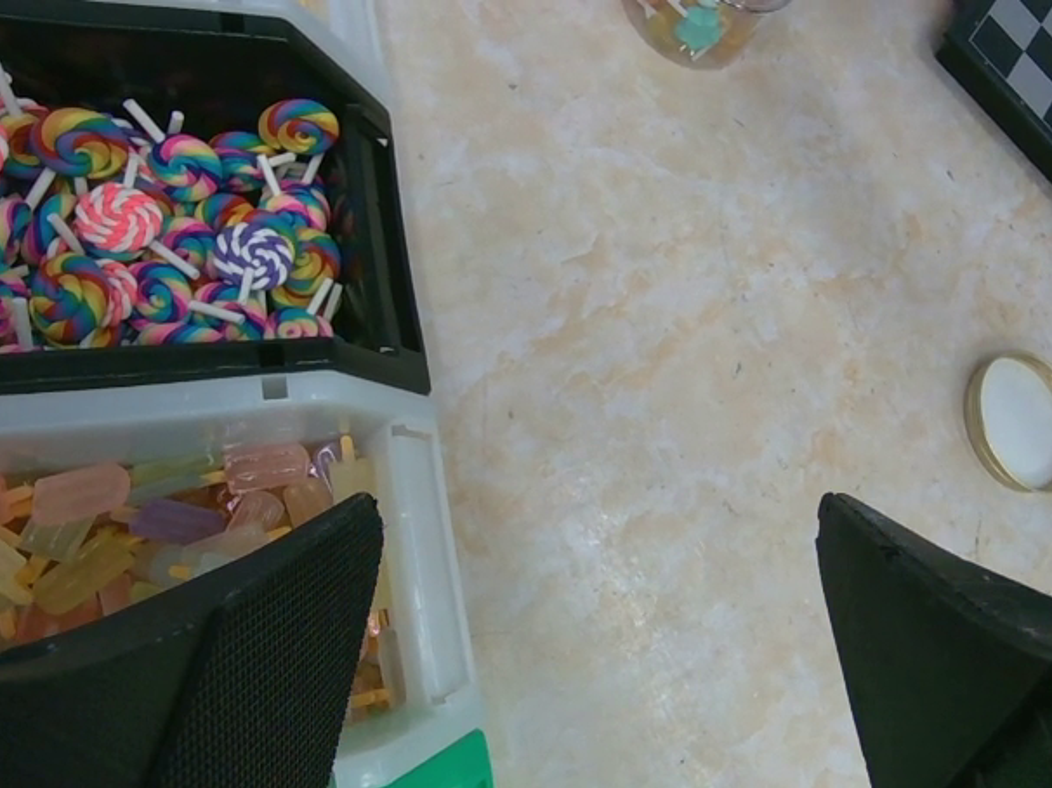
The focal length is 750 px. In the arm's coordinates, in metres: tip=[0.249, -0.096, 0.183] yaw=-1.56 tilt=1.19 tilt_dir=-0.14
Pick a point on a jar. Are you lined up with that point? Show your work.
Jar: pixel (707, 33)
Spot straight below the gripper: (465, 571)
Offset right in the picture ≈ 0.114 m
Offset up in the picture ≈ 0.283 m
Picture right, in the arm's axes = (cos(yaw), sin(yaw)) = (cos(-1.56), sin(-1.56)) = (0.011, -1.000)
Picture up, in the arm's axes = (-sin(yaw), cos(yaw)) = (1.000, 0.011)
Move = offset right × picture right + offset up × picture up = 0.114 × (0.011, -1.000) + 0.283 × (1.000, 0.011) = (0.284, -0.111) m
Goal = tip + move = (0.249, -0.096) + (0.284, -0.111) = (0.533, -0.207) m
Length of the move = √(0.284² + (-0.111)²) = 0.305 m
Lined up (within 0.02 m)? 0.305 ≥ 0.02, so no
